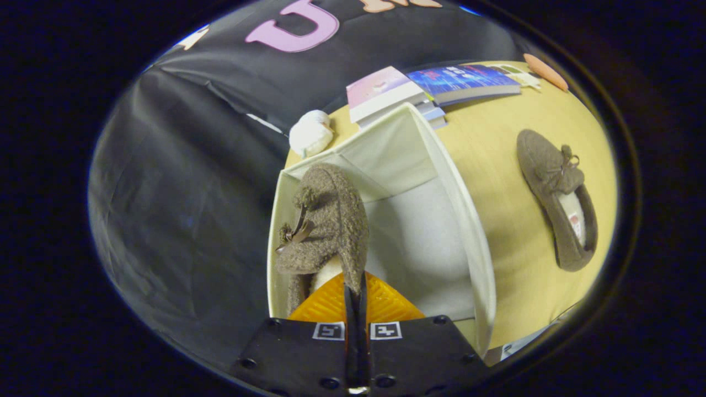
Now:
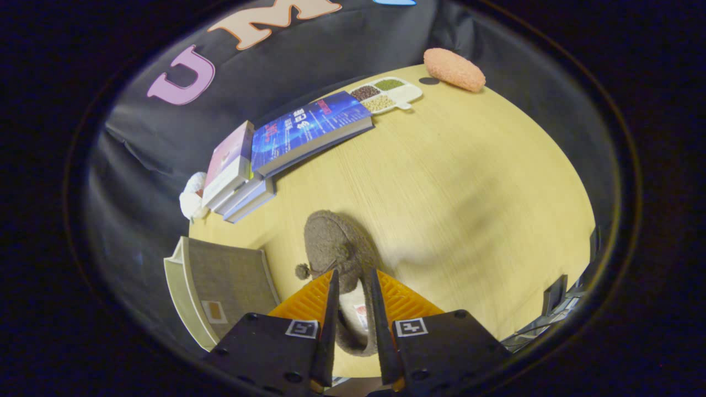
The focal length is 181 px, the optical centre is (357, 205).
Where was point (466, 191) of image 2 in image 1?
out of view
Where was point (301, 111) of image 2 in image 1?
[454, 68]
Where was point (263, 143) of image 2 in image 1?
[430, 80]
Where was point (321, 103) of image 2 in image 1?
[471, 67]
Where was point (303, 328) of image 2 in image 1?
on the gripper
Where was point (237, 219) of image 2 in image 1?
hidden
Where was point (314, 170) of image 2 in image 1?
[487, 111]
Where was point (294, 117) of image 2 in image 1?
[452, 70]
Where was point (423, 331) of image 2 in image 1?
on the gripper
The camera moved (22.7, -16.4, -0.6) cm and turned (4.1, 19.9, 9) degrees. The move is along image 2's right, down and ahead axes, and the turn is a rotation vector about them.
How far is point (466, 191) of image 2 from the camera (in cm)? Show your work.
Match in image 1: out of view, so can't triangulate
Estimated depth ≈ 24.4 cm
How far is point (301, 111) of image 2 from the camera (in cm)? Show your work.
Match in image 1: (454, 68)
Lens distortion: too large to triangulate
Estimated depth ≈ 39.3 cm
